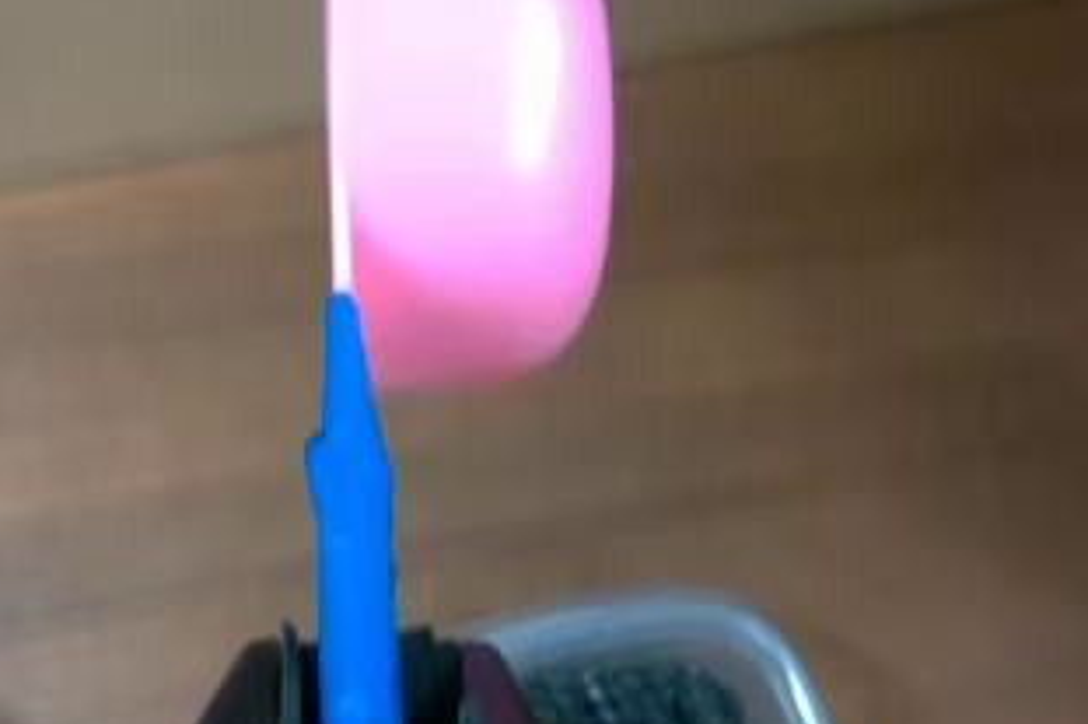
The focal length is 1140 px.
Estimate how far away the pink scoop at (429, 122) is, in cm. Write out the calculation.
True size ≈ 3.4 cm
Opposite edges: (330, 122), (610, 122)
Size in the image = 610 - 330 = 280 px
Distance = focal length × true size / size in the image = 1140 × 3.4 / 280 = 13.8 cm
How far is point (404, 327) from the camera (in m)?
0.140
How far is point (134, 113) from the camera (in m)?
0.562
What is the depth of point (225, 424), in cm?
51.6
